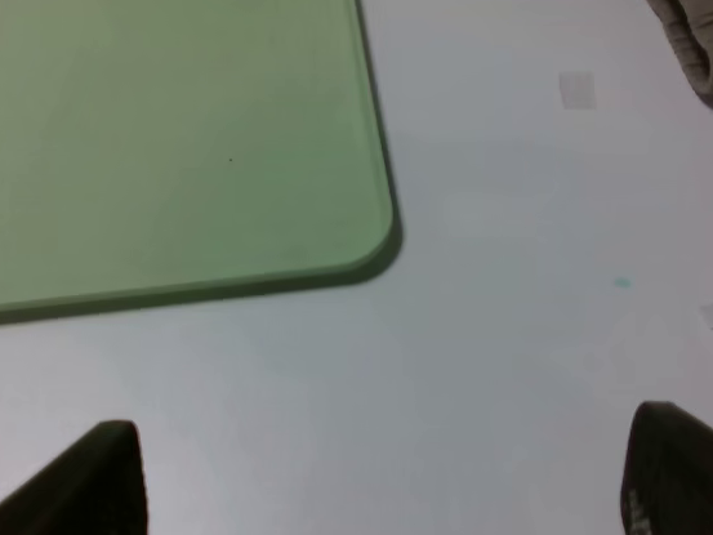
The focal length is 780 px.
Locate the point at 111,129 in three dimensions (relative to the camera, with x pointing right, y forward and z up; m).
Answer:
(-0.141, 0.453, 0.079)

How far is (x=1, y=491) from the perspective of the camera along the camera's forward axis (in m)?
0.345

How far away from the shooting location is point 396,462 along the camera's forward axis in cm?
34.9

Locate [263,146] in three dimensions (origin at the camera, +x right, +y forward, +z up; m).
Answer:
(-0.053, 0.445, 0.069)

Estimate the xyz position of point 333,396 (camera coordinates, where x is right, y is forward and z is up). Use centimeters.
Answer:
(-1.1, 36.6, -6.0)

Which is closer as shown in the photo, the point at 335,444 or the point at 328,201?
the point at 335,444

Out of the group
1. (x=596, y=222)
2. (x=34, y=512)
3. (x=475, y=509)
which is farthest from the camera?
(x=596, y=222)

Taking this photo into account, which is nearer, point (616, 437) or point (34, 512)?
point (34, 512)

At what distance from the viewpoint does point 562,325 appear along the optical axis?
1.258 feet

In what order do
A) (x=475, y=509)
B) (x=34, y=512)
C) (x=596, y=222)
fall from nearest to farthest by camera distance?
(x=34, y=512) → (x=475, y=509) → (x=596, y=222)

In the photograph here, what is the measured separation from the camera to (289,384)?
36.9cm

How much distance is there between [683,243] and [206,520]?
271 mm

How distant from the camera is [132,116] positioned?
458 mm

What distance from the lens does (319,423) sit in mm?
359

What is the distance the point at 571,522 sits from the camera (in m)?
0.334

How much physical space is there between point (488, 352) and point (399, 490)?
3.14 inches

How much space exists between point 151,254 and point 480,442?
19.0cm

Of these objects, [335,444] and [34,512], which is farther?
[335,444]

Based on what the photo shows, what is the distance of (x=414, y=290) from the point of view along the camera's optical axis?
15.58 inches

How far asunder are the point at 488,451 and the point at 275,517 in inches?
3.85

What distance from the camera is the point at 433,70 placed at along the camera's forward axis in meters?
0.478

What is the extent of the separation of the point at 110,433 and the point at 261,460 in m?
0.261

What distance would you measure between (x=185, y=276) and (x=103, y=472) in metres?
0.313
